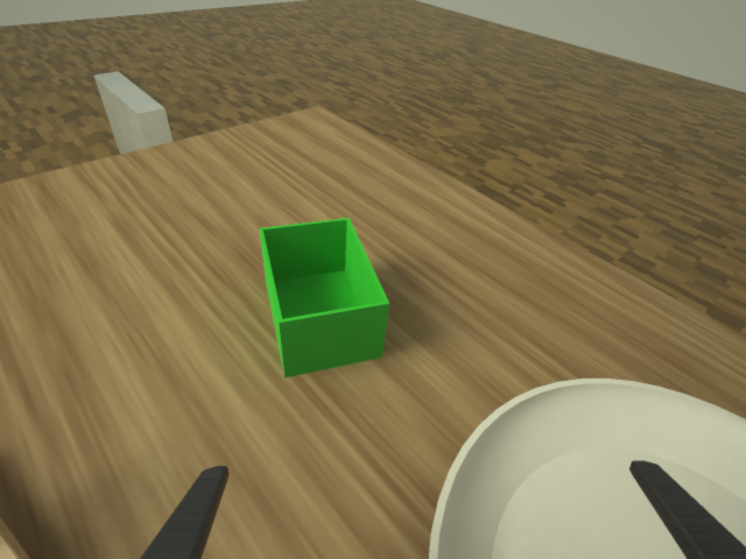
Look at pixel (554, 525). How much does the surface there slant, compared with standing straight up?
Approx. 90 deg.
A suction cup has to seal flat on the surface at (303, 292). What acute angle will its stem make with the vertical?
Approx. 0 deg.
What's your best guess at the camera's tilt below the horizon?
Approx. 42 deg.
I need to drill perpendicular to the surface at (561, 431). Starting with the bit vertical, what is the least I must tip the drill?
Approx. 29 deg.
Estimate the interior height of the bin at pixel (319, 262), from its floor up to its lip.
Approx. 1.4 inches.
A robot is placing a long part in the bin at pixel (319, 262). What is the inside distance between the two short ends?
Approx. 2.5 inches.
